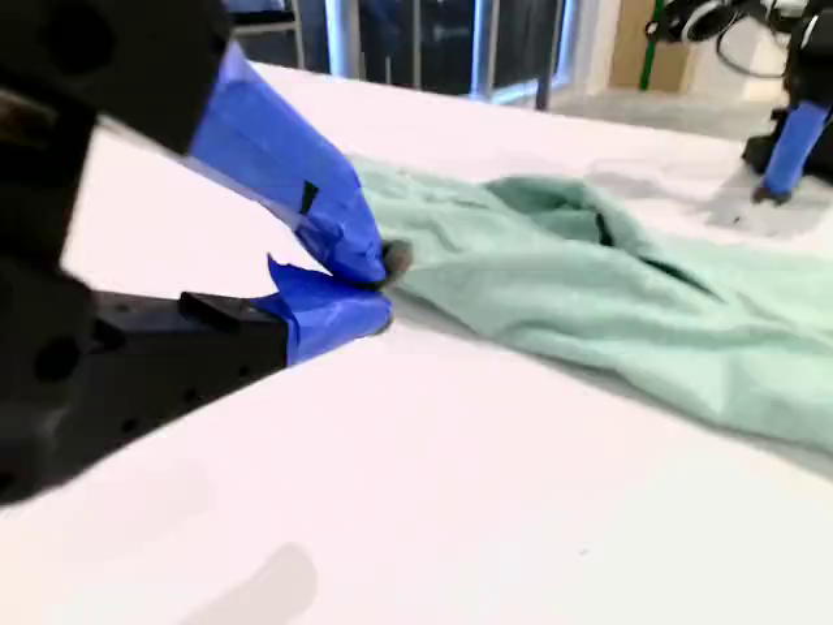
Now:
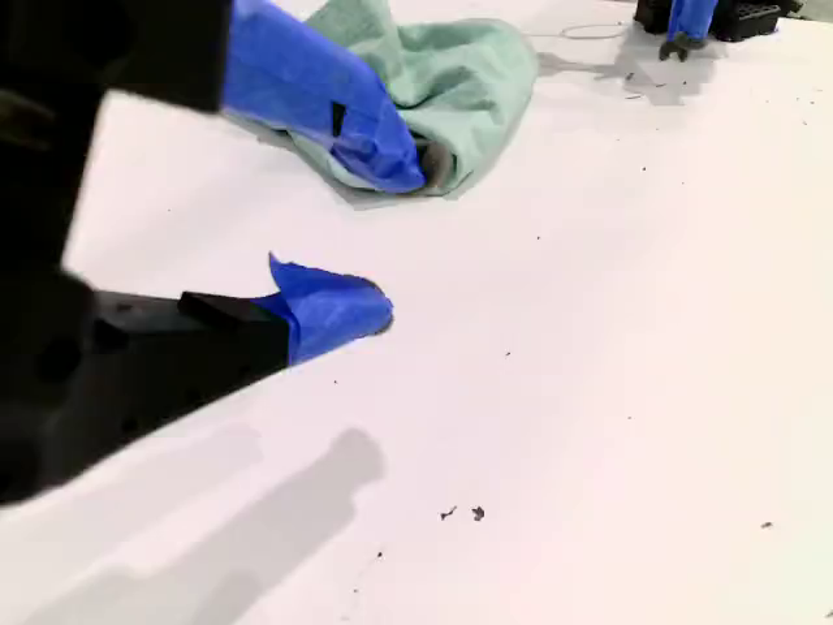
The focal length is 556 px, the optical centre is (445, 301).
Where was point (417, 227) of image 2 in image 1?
[510, 359]
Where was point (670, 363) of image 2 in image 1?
[814, 579]
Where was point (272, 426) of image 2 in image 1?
[331, 586]
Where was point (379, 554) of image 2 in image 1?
out of view
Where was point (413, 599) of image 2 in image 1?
out of view
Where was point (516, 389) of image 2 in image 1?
[617, 585]
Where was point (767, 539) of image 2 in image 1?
out of view
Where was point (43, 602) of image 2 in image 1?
out of view
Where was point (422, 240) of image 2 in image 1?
[515, 374]
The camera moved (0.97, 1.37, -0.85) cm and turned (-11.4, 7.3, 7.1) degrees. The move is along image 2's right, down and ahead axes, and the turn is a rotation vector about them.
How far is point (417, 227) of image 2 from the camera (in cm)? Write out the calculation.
In image 1: (510, 359)
Lens distortion: small
With the camera's turn undone = (510, 359) rotated by (11.4, -7.3, -7.1) degrees = (439, 244)
Disparity in x = 439 - 417 = 22 px
Pixels from centre = 439 - 445 = -6 px
Depth = (focal length * move right - pixels from centre * move ahead) / disparity = (556 * 0.97 - (-6) * (-0.85)) / 22 = (539.32 - 5.1) / 22 = 534.22 / 22 = 24.3 cm
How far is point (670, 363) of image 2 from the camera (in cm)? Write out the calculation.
In image 1: (814, 579)
Lens distortion: too large to triangulate
Depth: about 17.7 cm
